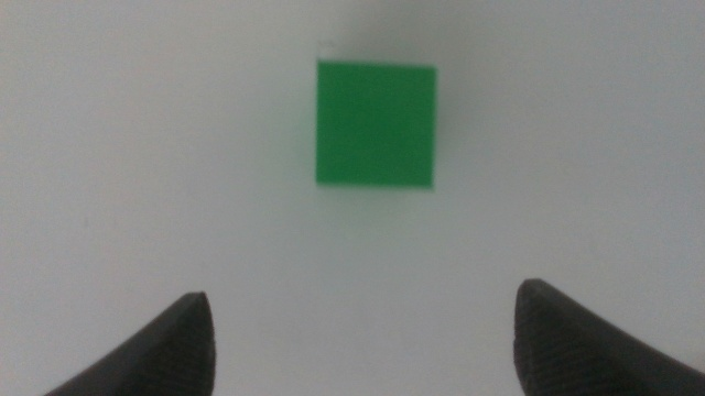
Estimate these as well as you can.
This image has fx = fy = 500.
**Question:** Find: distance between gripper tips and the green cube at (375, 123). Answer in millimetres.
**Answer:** roughly 99 millimetres

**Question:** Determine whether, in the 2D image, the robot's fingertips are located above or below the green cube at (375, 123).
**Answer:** below

